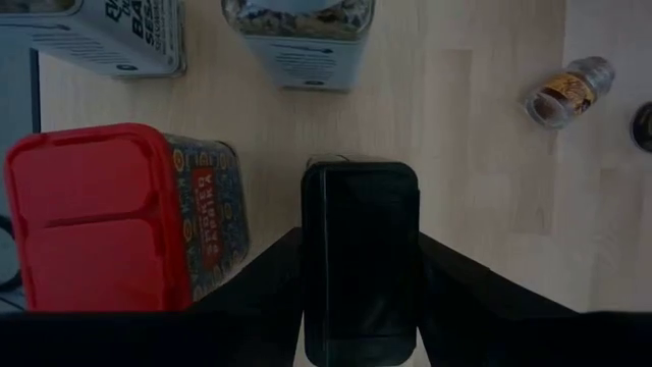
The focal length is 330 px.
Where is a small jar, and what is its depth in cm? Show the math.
Position in the image: (557, 101)
Opposite edges: (558, 74), (585, 110)
Span in the image = sqrt((585 - 558)^2 + (110 - 74)^2) = 45 px
Physical span ≈ 4.0 cm
Depth = focal length * physical span / span in the image = 330 * 4.0 / 45 = 29.3 cm
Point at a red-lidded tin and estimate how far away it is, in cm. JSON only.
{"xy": [125, 192], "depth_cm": 9.1}
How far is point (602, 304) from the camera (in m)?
0.314
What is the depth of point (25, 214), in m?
0.092
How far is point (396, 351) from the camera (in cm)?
9.0
